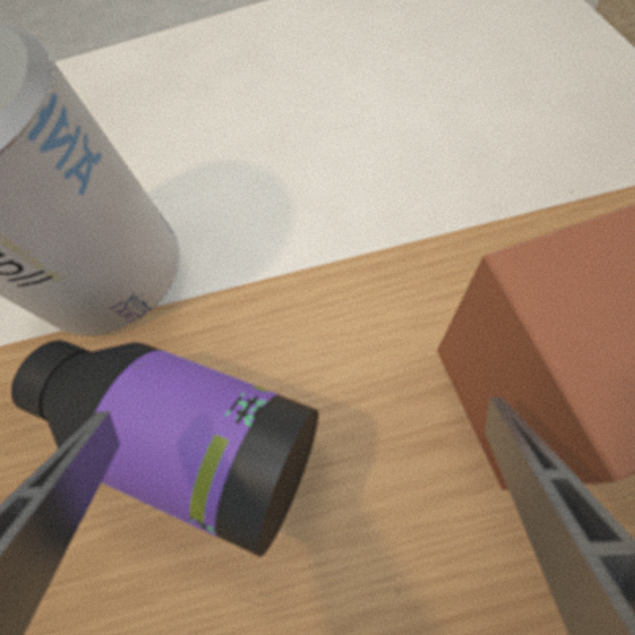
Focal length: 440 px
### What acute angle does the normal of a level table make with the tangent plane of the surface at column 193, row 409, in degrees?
71

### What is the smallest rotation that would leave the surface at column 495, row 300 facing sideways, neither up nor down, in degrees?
0

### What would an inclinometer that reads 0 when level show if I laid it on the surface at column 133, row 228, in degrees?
90

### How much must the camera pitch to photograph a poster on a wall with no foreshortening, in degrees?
67

